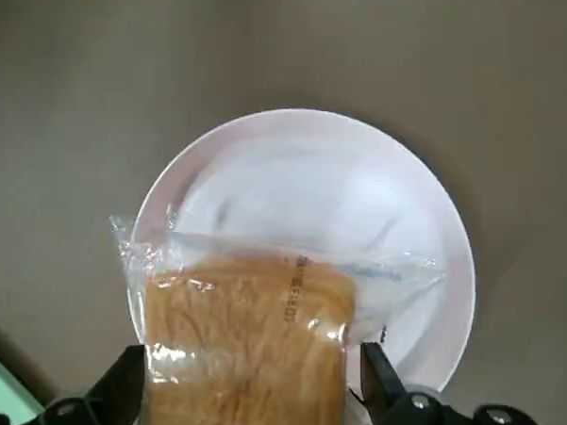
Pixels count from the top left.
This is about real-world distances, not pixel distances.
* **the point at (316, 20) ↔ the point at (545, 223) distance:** 16.4 centimetres.
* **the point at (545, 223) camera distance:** 18.9 centimetres.
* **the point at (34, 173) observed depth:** 23.4 centimetres.
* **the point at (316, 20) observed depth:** 20.5 centimetres.
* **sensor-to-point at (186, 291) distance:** 13.6 centimetres.
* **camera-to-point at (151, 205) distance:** 20.9 centimetres.
